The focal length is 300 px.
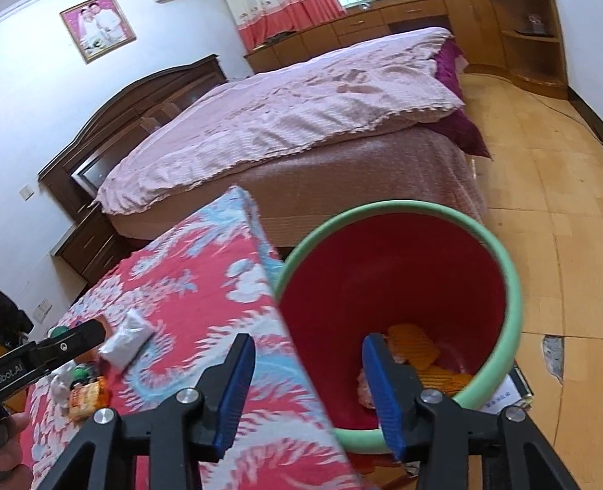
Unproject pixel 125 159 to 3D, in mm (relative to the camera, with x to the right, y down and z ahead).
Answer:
(-1260, -636, 1788)

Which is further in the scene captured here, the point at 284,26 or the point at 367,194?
the point at 284,26

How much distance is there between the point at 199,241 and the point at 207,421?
1.142ft

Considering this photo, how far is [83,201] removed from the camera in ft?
5.663

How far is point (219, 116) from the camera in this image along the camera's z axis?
160.7cm

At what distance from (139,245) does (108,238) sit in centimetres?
22.5

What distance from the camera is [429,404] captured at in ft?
0.220

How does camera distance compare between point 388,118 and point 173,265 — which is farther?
point 388,118

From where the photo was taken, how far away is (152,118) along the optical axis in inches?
81.69

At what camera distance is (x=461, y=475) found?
4.2cm

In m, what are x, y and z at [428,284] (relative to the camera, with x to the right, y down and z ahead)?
(0.158, 0.047, 0.344)

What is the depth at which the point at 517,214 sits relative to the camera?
2.757ft

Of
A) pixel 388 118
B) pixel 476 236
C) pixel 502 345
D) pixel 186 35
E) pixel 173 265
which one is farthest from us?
pixel 186 35

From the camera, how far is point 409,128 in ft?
1.930

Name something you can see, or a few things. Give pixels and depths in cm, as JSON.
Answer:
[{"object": "flat white printed sheet", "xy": [504, 396], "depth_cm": 30.2}]

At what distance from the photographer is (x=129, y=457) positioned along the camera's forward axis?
5.6 centimetres

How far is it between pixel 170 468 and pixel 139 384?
9.95 inches

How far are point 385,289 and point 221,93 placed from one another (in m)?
2.419
